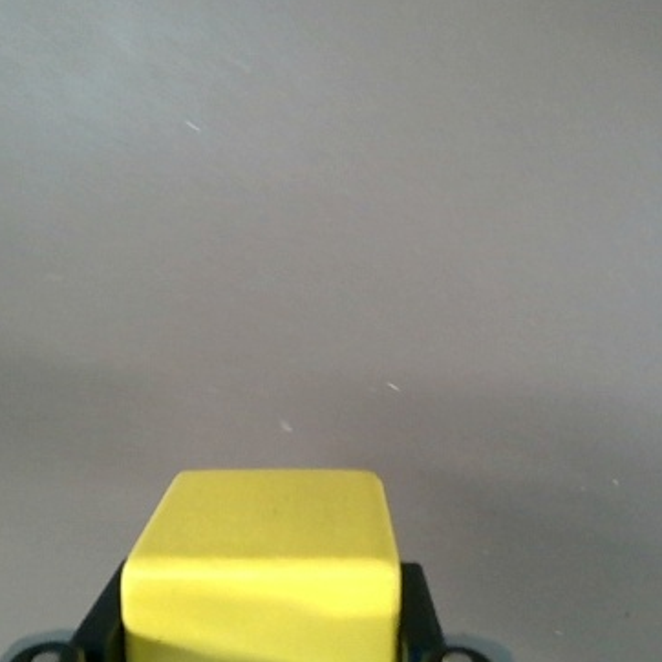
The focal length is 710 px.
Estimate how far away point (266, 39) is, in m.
0.307
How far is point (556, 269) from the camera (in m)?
0.316
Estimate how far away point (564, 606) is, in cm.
34.3
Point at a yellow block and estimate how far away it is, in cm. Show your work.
Position in the image: (258, 573)
Edges: (125, 624), (395, 624)
Size in pixels = 395 − 125 = 270 px
Actual size ≈ 4.8 cm
Depth = focal length × actual size / size in pixels = 710 × 4.8 / 270 = 12.6 cm
